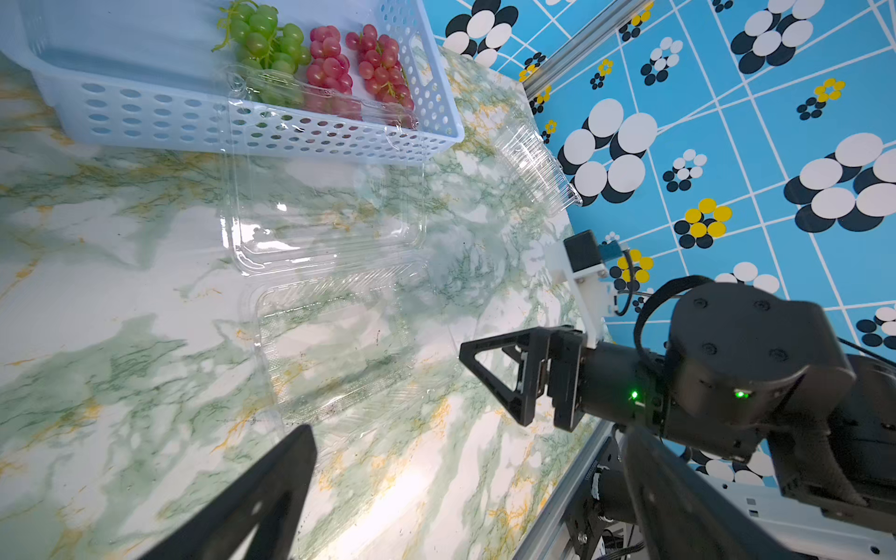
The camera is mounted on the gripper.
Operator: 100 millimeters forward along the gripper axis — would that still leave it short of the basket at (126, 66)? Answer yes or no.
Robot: yes
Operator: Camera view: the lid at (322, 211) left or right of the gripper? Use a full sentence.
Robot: Measured against the claw, the lid at (322, 211) lies left.
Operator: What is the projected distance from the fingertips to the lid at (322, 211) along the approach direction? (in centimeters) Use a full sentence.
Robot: Moving straight along its axis, the tool tip reaches the level of the lid at (322, 211) after 25.6 centimeters.
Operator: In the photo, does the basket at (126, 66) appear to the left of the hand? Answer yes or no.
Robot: yes
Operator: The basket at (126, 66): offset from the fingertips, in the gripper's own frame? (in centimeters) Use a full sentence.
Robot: The hand-frame displacement from the fingertips to the basket at (126, 66) is 26.7 centimeters left, 10.5 centimeters up and 22.5 centimeters forward.
